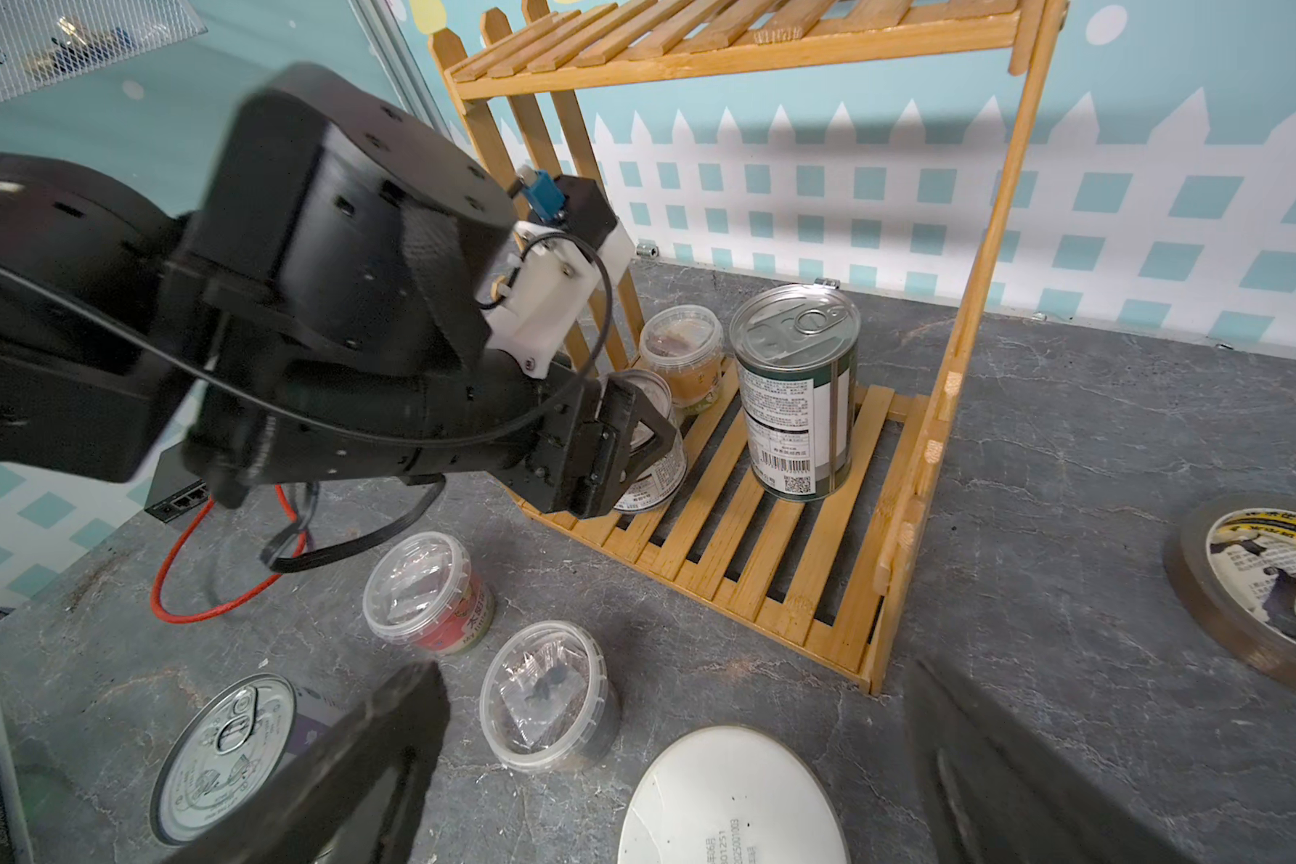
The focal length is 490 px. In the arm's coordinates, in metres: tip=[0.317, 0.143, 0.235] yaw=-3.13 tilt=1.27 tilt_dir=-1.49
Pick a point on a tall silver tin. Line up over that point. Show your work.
Tall silver tin: at (794, 392)
Spot straight below the gripper: (743, 824)
Error right in the image ≈ 0.051 m
Error up in the image ≈ 0.184 m
Image right, in the arm's axes = (cos(yaw), sin(yaw)) = (cos(-3.13), sin(-3.13)) = (-1.000, -0.012)
Image up, in the arm's axes = (-sin(yaw), cos(yaw)) = (0.012, -1.000)
Move = error right × image right + error up × image up = 0.051 × (-1.000, -0.012) + 0.184 × (0.012, -1.000) = (-0.049, -0.185) m
Target = tip + move = (0.317, 0.143) + (-0.049, -0.185) = (0.268, -0.042) m
Length of the move = √((-0.049)² + (-0.185)²) = 0.191 m
Already lined up (within 0.02 m)? 0.191 ≥ 0.02, so no
